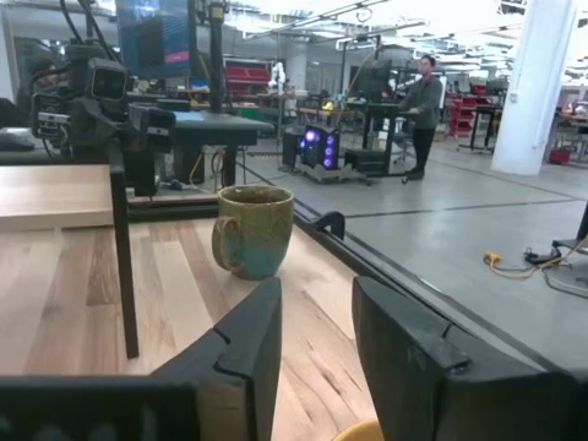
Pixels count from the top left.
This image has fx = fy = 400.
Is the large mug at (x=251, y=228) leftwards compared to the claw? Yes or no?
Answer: Yes.
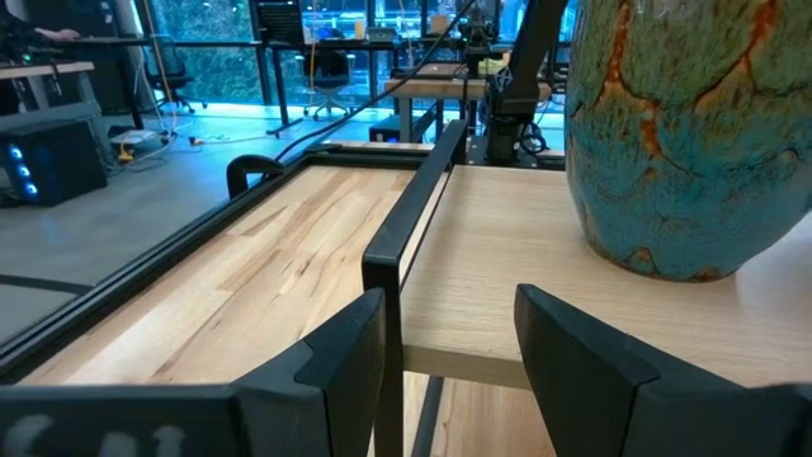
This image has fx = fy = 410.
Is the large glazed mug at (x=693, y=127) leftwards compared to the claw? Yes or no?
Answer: No.
